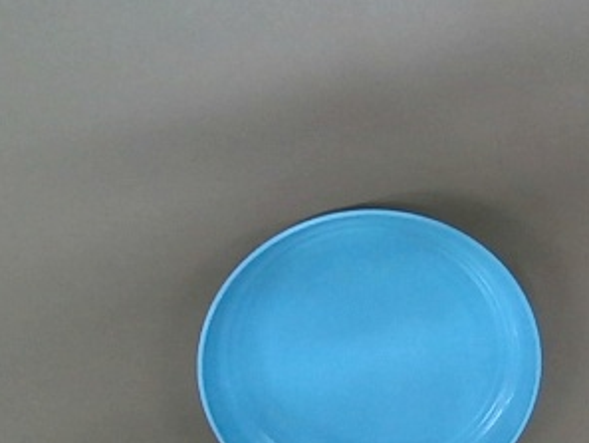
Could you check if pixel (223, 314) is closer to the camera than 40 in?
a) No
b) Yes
b
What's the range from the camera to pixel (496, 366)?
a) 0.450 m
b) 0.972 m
a
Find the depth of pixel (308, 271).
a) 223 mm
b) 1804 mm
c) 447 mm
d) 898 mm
c
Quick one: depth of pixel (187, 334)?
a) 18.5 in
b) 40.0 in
a
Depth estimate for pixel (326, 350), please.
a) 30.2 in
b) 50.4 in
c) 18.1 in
c
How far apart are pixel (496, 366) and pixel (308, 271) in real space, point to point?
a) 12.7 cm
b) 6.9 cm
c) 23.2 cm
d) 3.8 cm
a
